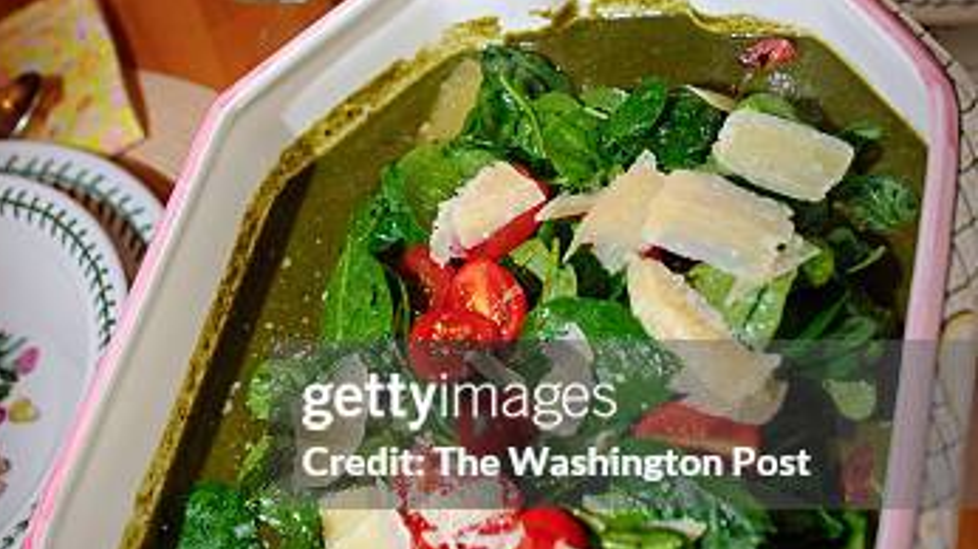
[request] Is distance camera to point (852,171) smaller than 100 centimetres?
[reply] Yes.
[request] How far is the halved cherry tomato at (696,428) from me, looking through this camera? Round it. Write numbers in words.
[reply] Seventy-nine centimetres.
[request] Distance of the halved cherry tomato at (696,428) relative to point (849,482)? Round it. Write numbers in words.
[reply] Five centimetres.
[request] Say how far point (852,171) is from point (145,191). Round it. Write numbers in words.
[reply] Thirty-four centimetres.
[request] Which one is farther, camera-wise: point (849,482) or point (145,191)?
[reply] Point (145,191).
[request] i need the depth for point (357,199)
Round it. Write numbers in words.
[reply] Ninety-three centimetres.
